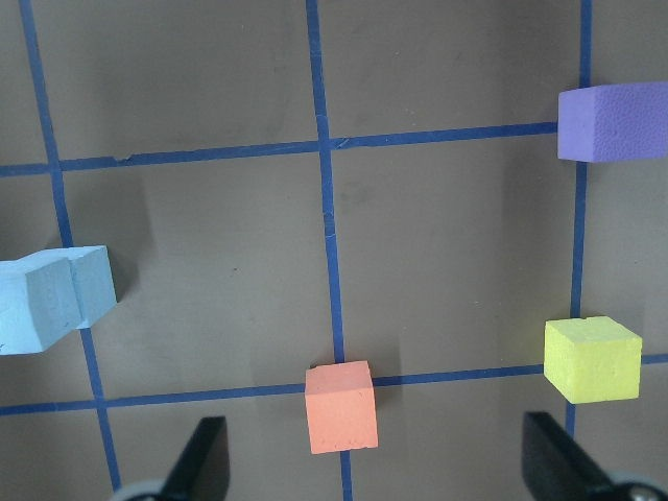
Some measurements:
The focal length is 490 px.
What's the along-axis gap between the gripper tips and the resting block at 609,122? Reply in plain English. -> Around 23.5 cm forward.
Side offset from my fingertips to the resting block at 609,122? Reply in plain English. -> About 20.1 cm to the right, I think.
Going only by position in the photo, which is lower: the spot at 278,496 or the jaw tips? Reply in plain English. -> The spot at 278,496 is lower in the photo.
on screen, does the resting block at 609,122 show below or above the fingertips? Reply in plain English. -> In the picture, the resting block at 609,122 is above the fingertips.
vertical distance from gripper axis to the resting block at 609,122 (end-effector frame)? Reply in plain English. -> That's 13.3 cm up, gripper frame.
